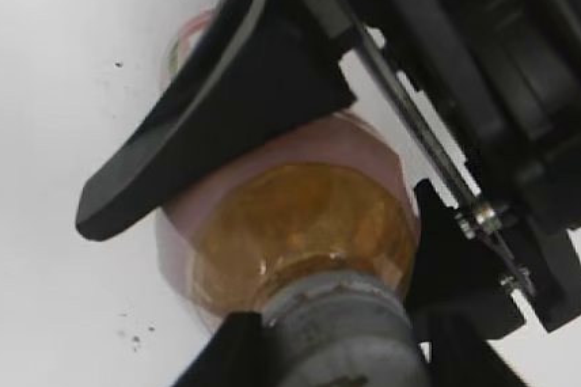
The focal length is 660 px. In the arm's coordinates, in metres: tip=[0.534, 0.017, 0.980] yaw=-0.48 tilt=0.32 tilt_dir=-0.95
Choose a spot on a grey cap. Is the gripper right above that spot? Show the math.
Grey cap: pixel (345, 380)
Going straight down, the gripper lands at: (348, 367)
Gap right in the image ~ -0.005 m
Gap up in the image ~ 0.009 m
Image right, in the arm's axes = (cos(yaw), sin(yaw)) = (cos(-0.48), sin(-0.48)) = (0.887, -0.462)
Image up, in the arm's axes = (-sin(yaw), cos(yaw)) = (0.462, 0.887)
Move = gap right * image right + gap up * image up = -0.005 * (0.887, -0.462) + 0.009 * (0.462, 0.887) = (0.000, 0.010) m
Goal = tip + move = (0.534, 0.017) + (0.000, 0.010) = (0.534, 0.027) m
Distance to move = sqrt(0.000**2 + 0.010**2) = 0.010 m
Lined up (within 0.02 m)? 0.010 < 0.02, so yes
